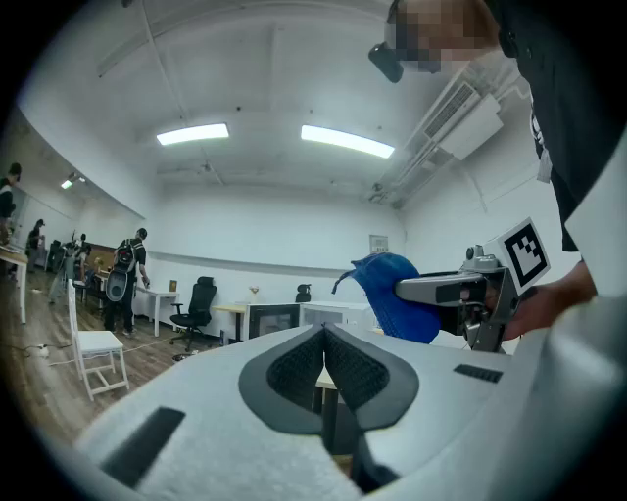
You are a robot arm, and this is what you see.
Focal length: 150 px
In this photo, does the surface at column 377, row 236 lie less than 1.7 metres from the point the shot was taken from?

no

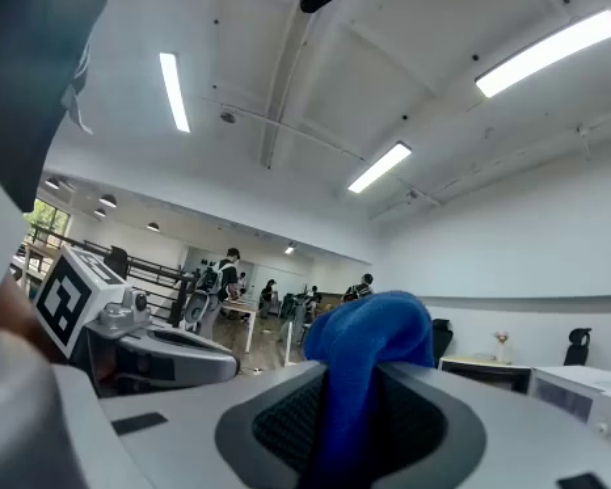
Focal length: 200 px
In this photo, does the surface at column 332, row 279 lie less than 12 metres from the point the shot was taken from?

yes

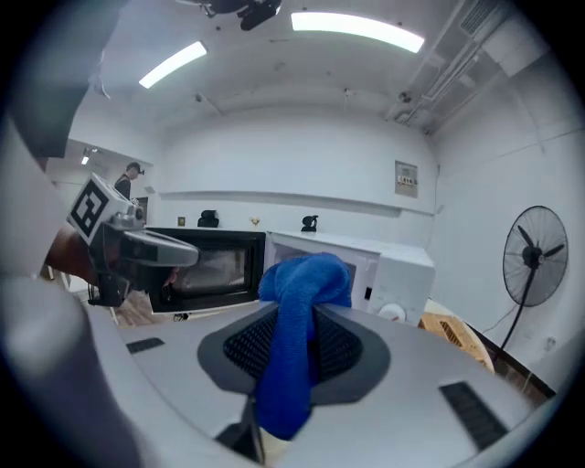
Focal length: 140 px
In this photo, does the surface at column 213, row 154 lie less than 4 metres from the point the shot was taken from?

yes

